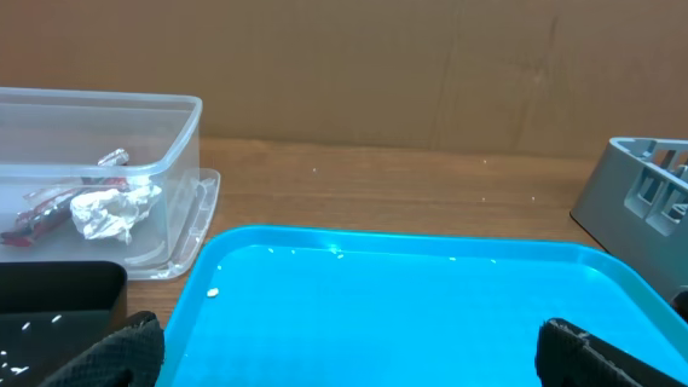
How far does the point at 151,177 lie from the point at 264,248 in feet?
0.418

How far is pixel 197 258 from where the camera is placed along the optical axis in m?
0.337

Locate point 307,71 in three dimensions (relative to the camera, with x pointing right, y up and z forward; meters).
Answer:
(-0.052, 0.174, 0.566)

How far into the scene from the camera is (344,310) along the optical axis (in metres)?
0.319

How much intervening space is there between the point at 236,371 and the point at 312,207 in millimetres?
222

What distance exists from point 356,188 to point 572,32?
388 millimetres

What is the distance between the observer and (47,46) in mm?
539

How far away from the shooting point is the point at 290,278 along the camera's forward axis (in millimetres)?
346

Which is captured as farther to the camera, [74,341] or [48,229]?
[48,229]

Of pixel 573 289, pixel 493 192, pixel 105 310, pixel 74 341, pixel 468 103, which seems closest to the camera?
pixel 74 341

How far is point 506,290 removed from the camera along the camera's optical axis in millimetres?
356

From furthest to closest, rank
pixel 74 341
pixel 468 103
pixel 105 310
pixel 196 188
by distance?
pixel 468 103, pixel 196 188, pixel 105 310, pixel 74 341

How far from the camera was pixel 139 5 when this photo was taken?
20.33 inches

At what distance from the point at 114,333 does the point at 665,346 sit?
1.316 feet

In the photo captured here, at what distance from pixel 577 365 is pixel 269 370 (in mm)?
229

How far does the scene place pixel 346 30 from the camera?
54.0 cm

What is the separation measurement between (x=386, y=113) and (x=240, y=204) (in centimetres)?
27.3

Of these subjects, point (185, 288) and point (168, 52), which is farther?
point (168, 52)

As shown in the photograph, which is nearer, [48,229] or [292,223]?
[48,229]

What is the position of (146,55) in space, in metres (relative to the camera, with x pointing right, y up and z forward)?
(-0.273, 0.192, 0.547)

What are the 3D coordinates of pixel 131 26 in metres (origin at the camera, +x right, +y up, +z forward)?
(-0.285, 0.224, 0.528)

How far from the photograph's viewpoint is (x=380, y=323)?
311 mm

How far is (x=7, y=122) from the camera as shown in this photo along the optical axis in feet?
1.398
